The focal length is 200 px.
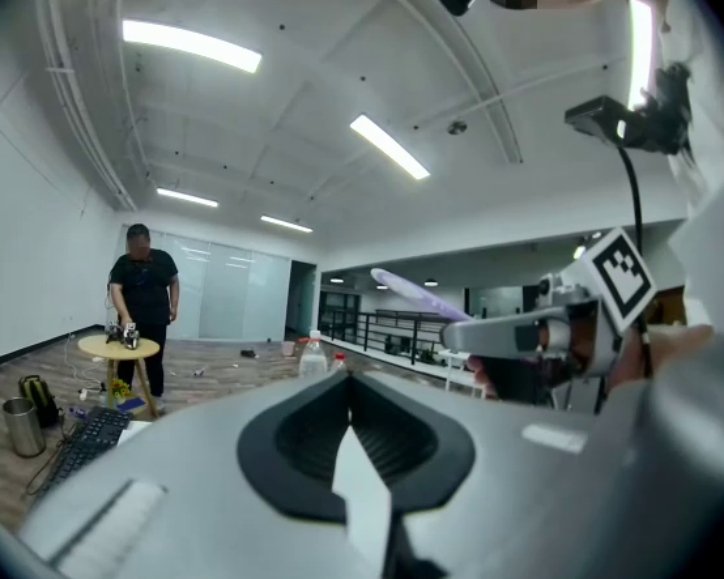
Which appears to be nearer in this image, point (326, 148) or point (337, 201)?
point (326, 148)

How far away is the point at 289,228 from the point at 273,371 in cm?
401.5

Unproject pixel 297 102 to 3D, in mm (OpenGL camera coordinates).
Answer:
(-795, 2458, -1861)

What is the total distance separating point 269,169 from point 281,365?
3.752m

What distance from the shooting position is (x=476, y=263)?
6.372 meters

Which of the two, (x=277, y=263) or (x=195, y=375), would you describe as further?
(x=277, y=263)

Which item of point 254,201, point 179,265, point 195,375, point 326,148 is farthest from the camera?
point 254,201

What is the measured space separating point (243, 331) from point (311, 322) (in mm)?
1816

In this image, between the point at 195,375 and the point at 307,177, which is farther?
the point at 307,177

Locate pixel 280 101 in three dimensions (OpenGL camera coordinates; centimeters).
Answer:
(-101.7, 247.5, -179.9)

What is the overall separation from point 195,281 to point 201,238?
1033mm

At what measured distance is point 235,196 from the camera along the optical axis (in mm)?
3971

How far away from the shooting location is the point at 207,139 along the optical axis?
219.3 centimetres

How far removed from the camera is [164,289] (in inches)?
47.23

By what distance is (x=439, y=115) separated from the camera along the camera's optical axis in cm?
199.0

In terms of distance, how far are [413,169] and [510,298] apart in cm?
731.8

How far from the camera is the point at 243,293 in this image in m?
4.329

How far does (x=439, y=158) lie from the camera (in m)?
2.760

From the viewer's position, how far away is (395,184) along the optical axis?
3710mm

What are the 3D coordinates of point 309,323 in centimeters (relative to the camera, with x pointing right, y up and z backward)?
(-147.8, -97.2, -537.6)

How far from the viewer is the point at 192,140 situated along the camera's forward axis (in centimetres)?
212.8

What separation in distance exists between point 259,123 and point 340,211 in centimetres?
296.2

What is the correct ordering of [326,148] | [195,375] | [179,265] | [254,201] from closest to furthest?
[195,375] < [326,148] < [179,265] < [254,201]
